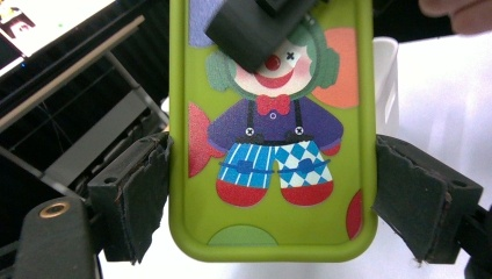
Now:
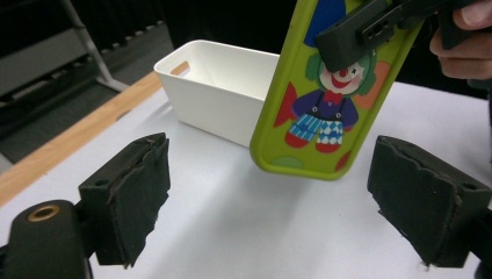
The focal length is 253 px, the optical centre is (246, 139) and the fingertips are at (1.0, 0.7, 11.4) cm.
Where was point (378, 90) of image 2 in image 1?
[355, 69]
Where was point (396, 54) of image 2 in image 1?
[353, 9]
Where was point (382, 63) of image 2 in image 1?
[335, 30]
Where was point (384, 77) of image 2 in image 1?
[353, 47]
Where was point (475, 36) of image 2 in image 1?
out of view
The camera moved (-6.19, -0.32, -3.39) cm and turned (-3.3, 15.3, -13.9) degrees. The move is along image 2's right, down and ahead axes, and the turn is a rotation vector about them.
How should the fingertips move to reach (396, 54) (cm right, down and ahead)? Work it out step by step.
Same point in image 1: (353, 9)
Lens distortion: small
Corrected for the turn = (353, 9) rotated by (3.3, -15.3, 13.9) degrees = (310, 23)
Shift in x = 310 - 396 = -86 px
Pixels from centre = 310 - 246 = 64 px
Depth = (focal length * move right - pixels from centre * move ahead) / shift = (253 * (-6.19) - 64 * (-3.39)) / (-86) = (-1566.07 - (-216.96)) / (-86) = -1349.11 / (-86) = 15.7 cm
Right of the camera ≈ 9.4 cm
Down from the camera ≈ -5.4 cm
Offset = (right, down, depth) - fingertips = (9.4, -5.4, 15.7) - (1.0, 0.7, 11.4) = (8.4, -6.1, 4.3) cm
Between the fingers? no
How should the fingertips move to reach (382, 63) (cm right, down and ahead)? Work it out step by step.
Same point in image 1: (335, 30)
Lens distortion: small
Corrected for the turn = (335, 30) rotated by (3.3, -15.3, 13.9) degrees = (290, 36)
Shift in x = 290 - 382 = -92 px
Pixels from centre = 290 - 246 = 44 px
Depth = (focal length * move right - pixels from centre * move ahead) / shift = (253 * (-6.19) - 44 * (-3.39)) / (-92) = (-1566.07 - (-149.16)) / (-92) = -1416.91 / (-92) = 15.4 cm
Right of the camera = (x - centre x) * depth / focal length = (382 - 246) * 15.4 / 253 = 8.3 cm
Down from the camera = (y - centre y) * depth / focal length = (63 - 139) * 15.4 / 253 = -4.6 cm
Offset = (right, down, depth) - fingertips = (8.3, -4.6, 15.4) - (1.0, 0.7, 11.4) = (7.3, -5.3, 4.0) cm
Between the fingers? no
